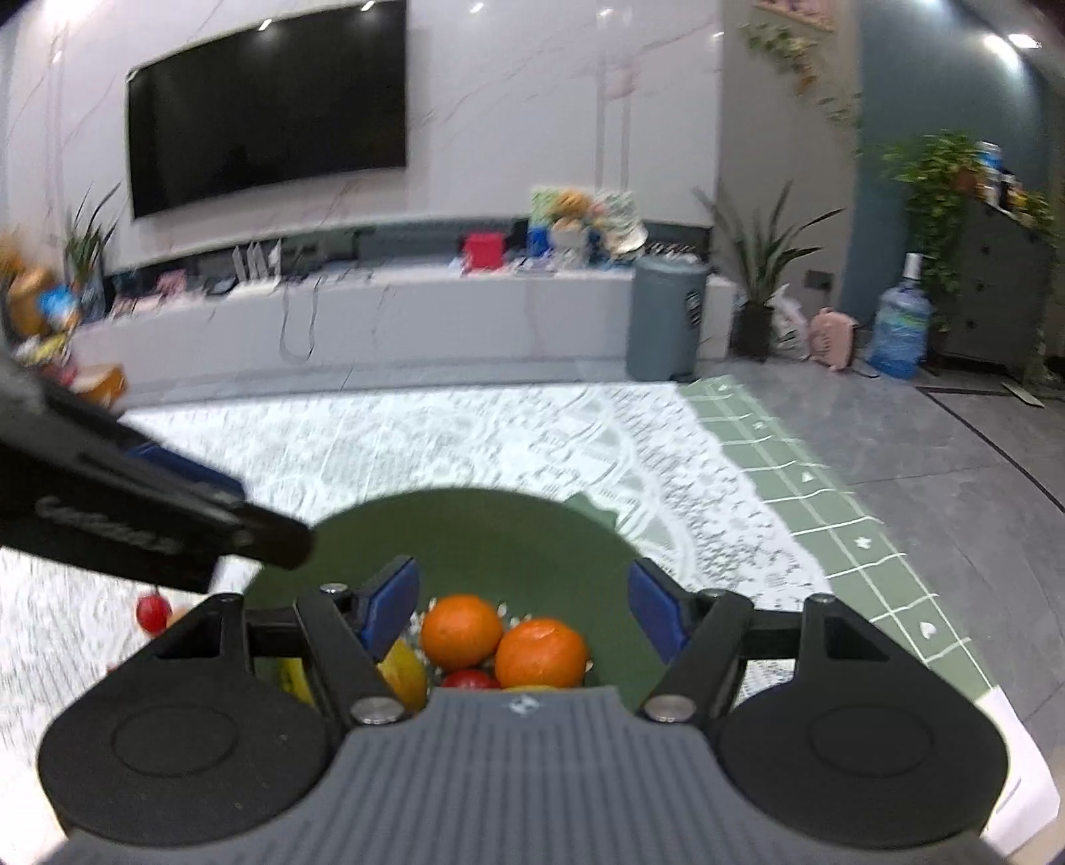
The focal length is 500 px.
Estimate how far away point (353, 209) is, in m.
1.654
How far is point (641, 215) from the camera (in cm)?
177.8
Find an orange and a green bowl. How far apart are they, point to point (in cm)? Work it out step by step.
Orange: pixel (460, 629), depth: about 23.7 cm
Green bowl: pixel (538, 557), depth: about 27.1 cm
Offset in the image plane: about 5.0 cm
Depth offset = 27.1 - 23.7 = 3.4 cm
Total distance = sqrt(offset in the image plane^2 + depth offset^2) = sqrt(5.0^2 + 3.4^2) = 6.0 cm
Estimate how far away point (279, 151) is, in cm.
142.1
